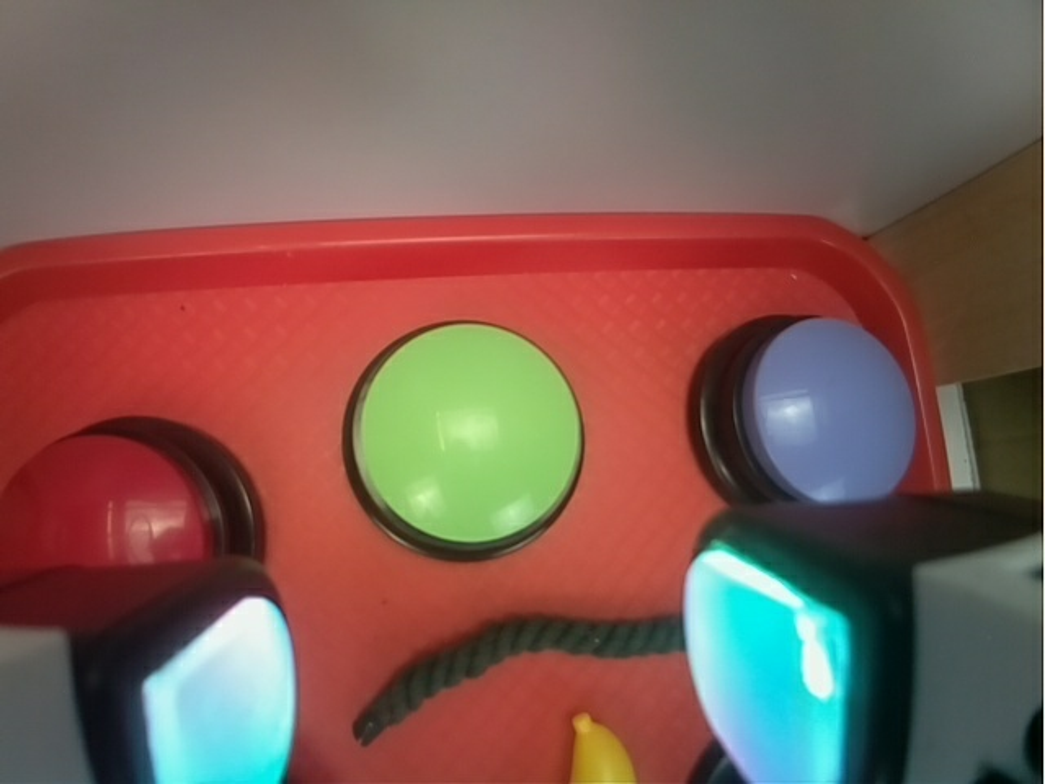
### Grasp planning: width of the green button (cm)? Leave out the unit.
7.5

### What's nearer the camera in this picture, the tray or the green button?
green button

